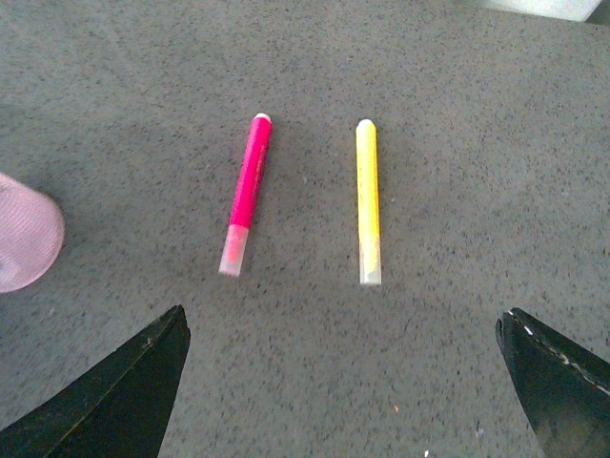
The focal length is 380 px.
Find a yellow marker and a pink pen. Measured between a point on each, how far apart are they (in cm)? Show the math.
Yellow marker: at (365, 131), depth ≈ 30.6 cm
Pink pen: at (253, 166), depth ≈ 29.6 cm
Offset in the image plane ≈ 9.4 cm
Depth offset = 30.6 − 29.6 = 1.0 cm
Total distance = √(offset in the image plane² + depth offset²) = √(9.4² + 1.0²) = 9.5 cm
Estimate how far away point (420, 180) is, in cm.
30.3
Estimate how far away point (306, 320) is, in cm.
27.2
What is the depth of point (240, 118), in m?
0.33
